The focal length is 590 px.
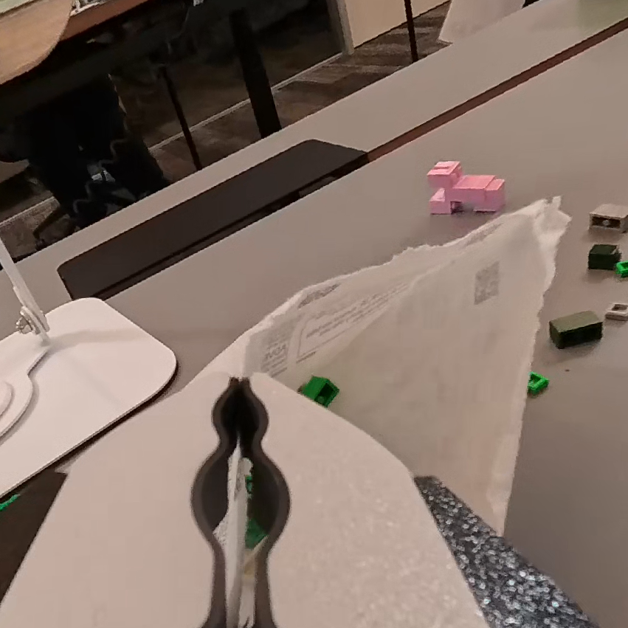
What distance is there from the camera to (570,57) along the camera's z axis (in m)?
0.555

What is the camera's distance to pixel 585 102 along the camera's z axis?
1.521 ft

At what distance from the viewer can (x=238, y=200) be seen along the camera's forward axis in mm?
502

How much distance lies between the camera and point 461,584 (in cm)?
7.5

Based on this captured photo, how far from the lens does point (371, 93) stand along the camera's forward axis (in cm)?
64.0

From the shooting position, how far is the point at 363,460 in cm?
9.8

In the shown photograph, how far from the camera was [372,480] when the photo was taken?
0.307 ft

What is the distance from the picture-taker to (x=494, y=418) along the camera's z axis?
0.159 metres

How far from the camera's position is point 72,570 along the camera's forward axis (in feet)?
0.229
